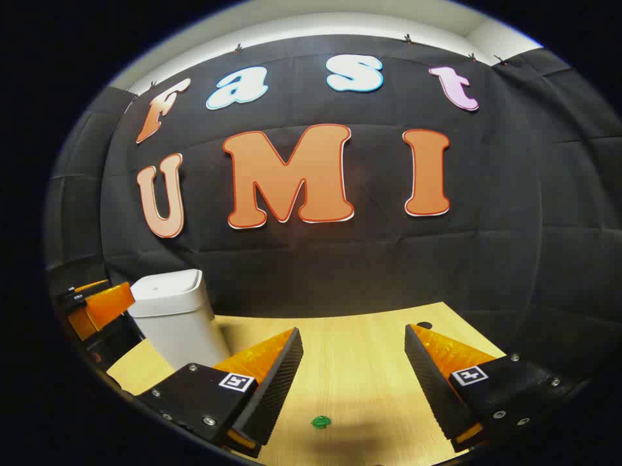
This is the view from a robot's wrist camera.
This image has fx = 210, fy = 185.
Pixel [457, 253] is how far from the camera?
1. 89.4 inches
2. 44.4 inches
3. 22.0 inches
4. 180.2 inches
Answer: 3
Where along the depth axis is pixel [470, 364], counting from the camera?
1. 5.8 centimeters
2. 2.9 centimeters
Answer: 1
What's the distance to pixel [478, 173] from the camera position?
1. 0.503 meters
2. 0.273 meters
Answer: 1
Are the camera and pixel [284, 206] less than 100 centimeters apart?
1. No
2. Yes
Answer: 2
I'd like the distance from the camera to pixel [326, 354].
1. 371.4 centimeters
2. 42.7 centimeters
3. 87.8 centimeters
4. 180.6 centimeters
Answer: 2
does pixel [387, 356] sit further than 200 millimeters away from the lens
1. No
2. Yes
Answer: 2
